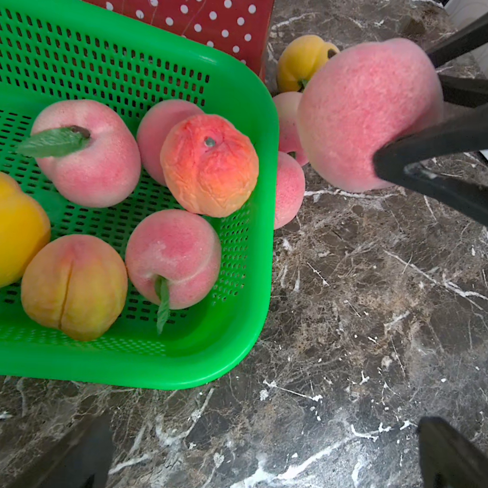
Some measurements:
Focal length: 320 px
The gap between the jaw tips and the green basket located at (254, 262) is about 6.0 inches.
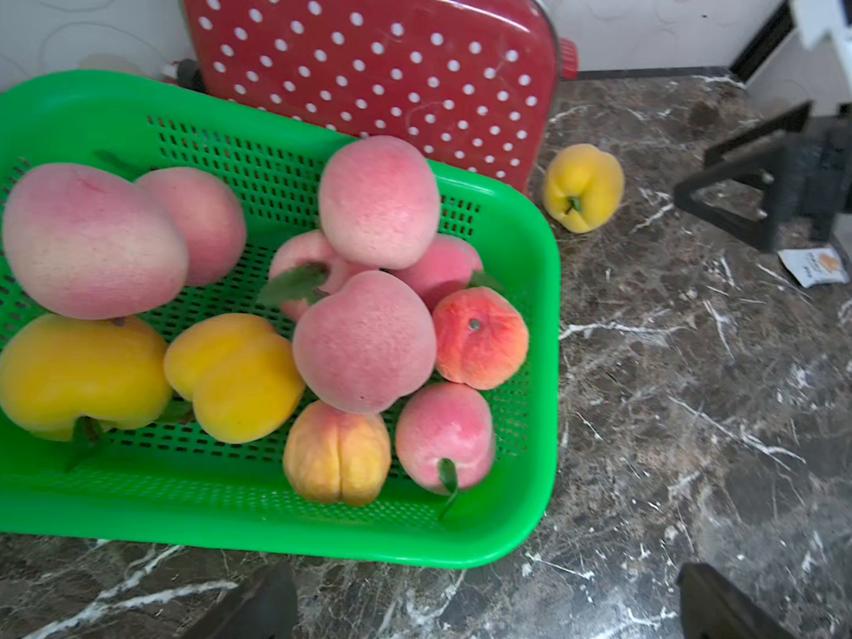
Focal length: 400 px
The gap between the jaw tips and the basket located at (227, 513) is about 7.3 inches.
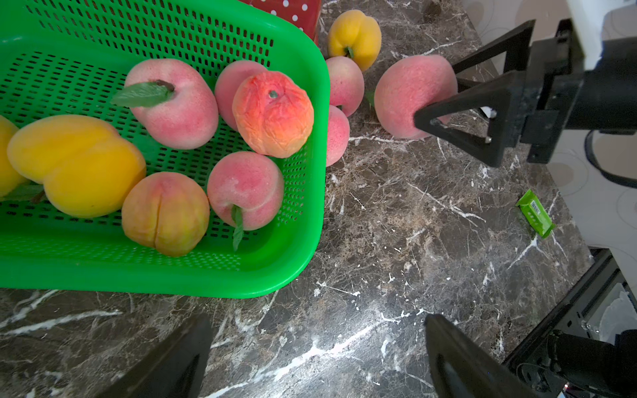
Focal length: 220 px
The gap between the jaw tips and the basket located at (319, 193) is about 5.0 inches.
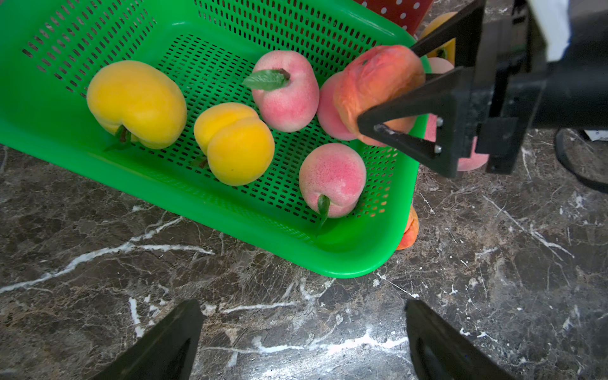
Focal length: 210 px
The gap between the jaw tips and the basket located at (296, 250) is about 2.9 inches.
